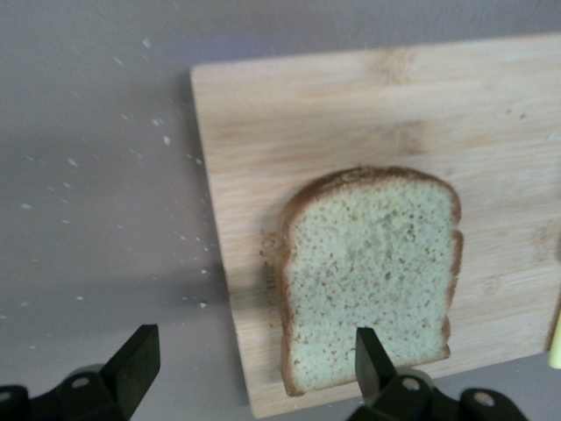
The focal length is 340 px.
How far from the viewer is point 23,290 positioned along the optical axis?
0.19m

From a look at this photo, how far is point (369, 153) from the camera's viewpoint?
0.597 ft

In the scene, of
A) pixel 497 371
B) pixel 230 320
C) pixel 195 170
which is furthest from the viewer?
pixel 497 371

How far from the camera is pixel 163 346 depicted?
0.22 meters

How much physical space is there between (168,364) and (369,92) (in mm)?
212

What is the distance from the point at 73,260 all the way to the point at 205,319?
86 millimetres

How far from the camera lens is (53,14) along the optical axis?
14.5cm

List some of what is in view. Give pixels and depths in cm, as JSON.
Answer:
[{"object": "wooden cutting board", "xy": [350, 104], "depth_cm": 17.0}]

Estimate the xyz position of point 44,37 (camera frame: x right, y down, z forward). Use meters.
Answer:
(-0.105, -0.077, 0.148)

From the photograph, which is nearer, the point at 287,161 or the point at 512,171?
the point at 287,161

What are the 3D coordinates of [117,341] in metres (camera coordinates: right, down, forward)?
(-0.105, 0.083, 0.215)

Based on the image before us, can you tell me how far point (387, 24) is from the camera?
0.17m

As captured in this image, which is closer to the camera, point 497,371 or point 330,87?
point 330,87

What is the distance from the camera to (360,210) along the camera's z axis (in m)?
0.18

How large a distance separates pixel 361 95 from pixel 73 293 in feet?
0.64

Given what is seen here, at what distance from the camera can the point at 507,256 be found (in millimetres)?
229

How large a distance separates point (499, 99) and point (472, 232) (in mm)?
82

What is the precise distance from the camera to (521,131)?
0.19 metres
